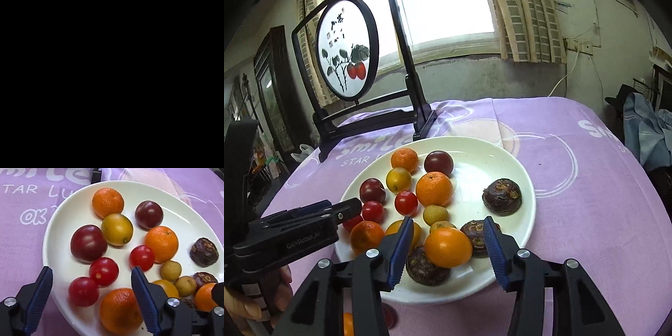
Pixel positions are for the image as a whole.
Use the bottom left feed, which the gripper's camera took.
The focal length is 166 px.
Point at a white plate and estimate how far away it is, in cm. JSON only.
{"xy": [179, 213], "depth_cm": 25.0}
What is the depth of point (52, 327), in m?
0.136
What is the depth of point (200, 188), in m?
0.338
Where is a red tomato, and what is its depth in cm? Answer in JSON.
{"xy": [82, 291], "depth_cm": 13.3}
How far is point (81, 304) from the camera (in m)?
0.134
